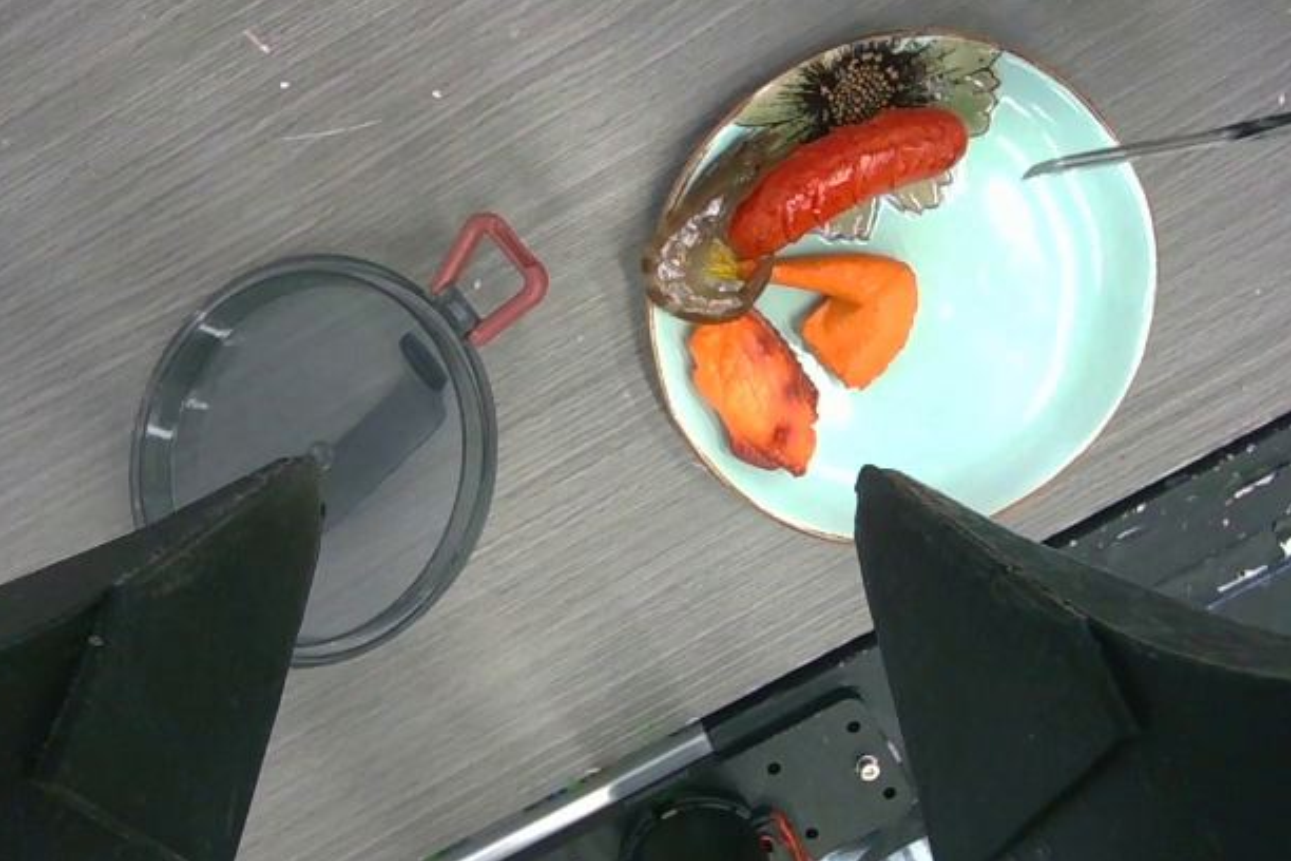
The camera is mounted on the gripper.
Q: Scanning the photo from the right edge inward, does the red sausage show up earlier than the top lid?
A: yes
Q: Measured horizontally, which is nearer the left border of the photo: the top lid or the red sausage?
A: the top lid
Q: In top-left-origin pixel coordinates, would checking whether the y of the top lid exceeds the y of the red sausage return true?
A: yes
